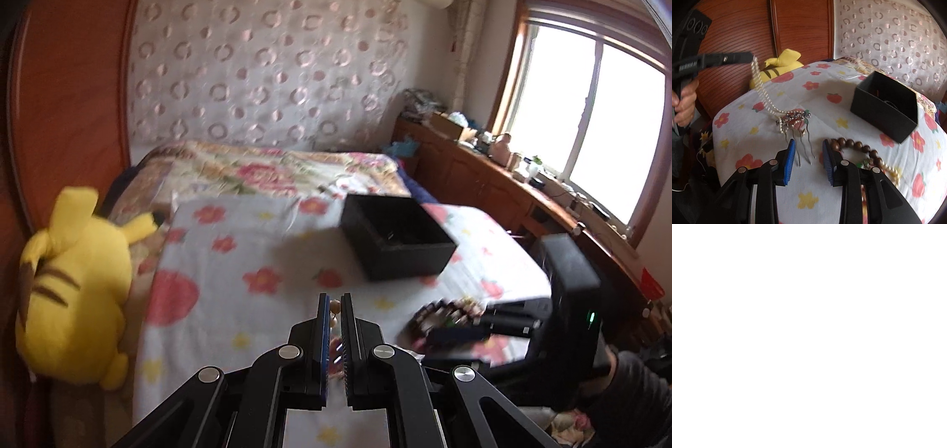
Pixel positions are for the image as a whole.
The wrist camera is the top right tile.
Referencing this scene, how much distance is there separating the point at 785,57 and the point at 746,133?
0.544m

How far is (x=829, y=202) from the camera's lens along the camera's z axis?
0.097m

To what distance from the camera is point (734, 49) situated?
46.3cm

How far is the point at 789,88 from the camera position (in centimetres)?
27.2

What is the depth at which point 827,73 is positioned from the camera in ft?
1.064

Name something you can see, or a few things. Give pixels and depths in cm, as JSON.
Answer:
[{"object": "hairpin", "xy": [798, 124], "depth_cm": 18.7}, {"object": "bedspread", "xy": [826, 110], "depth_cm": 20.6}]

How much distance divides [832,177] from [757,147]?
136mm

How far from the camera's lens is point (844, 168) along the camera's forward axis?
2.80 inches

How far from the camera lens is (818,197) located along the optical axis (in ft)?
0.338

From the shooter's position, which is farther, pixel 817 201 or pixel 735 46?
pixel 735 46

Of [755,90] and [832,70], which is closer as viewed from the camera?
[755,90]

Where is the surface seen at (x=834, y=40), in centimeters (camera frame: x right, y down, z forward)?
(54.2, -159.1, 176.7)

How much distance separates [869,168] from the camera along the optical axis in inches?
4.59

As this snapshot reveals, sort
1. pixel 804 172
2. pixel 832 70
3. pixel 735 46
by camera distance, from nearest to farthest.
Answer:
pixel 804 172 < pixel 832 70 < pixel 735 46

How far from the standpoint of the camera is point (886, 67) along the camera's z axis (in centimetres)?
137.1

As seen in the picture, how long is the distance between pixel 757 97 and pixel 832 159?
0.248 meters

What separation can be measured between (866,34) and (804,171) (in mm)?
2155

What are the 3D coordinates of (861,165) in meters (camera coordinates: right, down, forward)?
(0.072, 0.068, 0.123)
